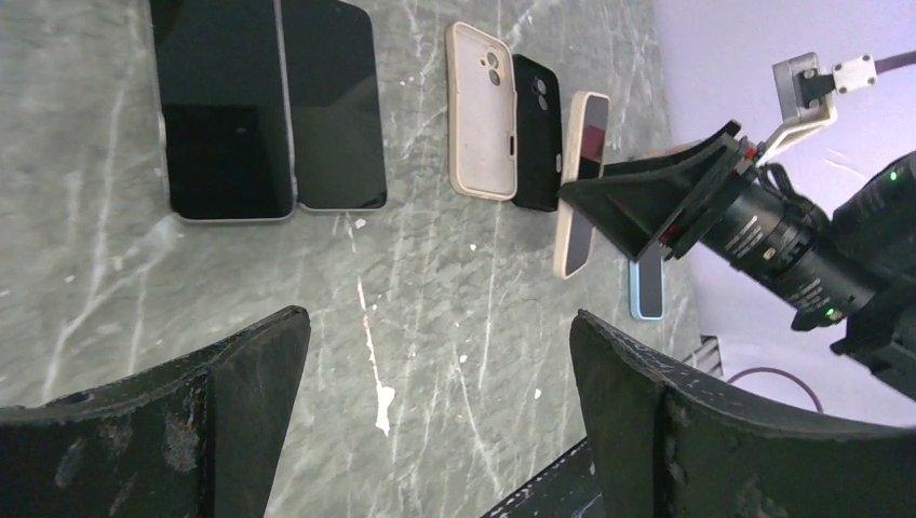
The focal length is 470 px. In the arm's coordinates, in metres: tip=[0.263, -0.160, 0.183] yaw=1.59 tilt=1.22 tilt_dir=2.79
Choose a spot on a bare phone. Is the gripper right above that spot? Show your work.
Bare phone: at (217, 38)
Going straight down, the gripper lands at: (243, 327)
Error right in the picture: about -0.034 m
Error up in the picture: about 0.163 m
Picture right, in the arm's axes = (cos(yaw), sin(yaw)) = (cos(1.59), sin(1.59)) = (-0.019, 1.000)
Picture up, in the arm's axes = (-sin(yaw), cos(yaw)) = (-1.000, -0.019)
Move = error right * picture right + error up * picture up = -0.034 * (-0.019, 1.000) + 0.163 * (-1.000, -0.019) = (-0.162, -0.037) m
New position = tip + move = (0.263, -0.160) + (-0.162, -0.037) = (0.101, -0.197) m
Distance to move = sqrt((-0.162)^2 + (-0.037)^2) = 0.166 m
Lined up (within 0.02 m)? 0.166 >= 0.02, so no
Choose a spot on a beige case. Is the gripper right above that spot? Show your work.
Beige case: at (580, 99)
Going straight down, the gripper lands at: (243, 327)
Error right in the picture: about 0.187 m
Error up in the picture: about 0.170 m
Picture right, in the arm's axes = (cos(yaw), sin(yaw)) = (cos(1.59), sin(1.59)) = (-0.019, 1.000)
Picture up, in the arm's axes = (-sin(yaw), cos(yaw)) = (-1.000, -0.019)
Move = error right * picture right + error up * picture up = 0.187 * (-0.019, 1.000) + 0.170 * (-1.000, -0.019) = (-0.174, 0.184) m
New position = tip + move = (0.263, -0.160) + (-0.174, 0.184) = (0.089, 0.024) m
Distance to move = sqrt((-0.174)^2 + 0.184^2) = 0.253 m
Lined up (within 0.02 m)? 0.253 >= 0.02, so no
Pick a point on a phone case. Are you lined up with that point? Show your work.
Phone case: at (482, 78)
Going straight down, the gripper lands at: (243, 327)
Error right in the picture: about 0.184 m
Error up in the picture: about 0.231 m
Picture right, in the arm's axes = (cos(yaw), sin(yaw)) = (cos(1.59), sin(1.59)) = (-0.019, 1.000)
Picture up, in the arm's axes = (-sin(yaw), cos(yaw)) = (-1.000, -0.019)
Move = error right * picture right + error up * picture up = 0.184 * (-0.019, 1.000) + 0.231 * (-1.000, -0.019) = (-0.234, 0.180) m
New position = tip + move = (0.263, -0.160) + (-0.234, 0.180) = (0.029, 0.020) m
Distance to move = sqrt((-0.234)^2 + 0.180^2) = 0.295 m
Lined up (within 0.02 m)? 0.295 >= 0.02, so no
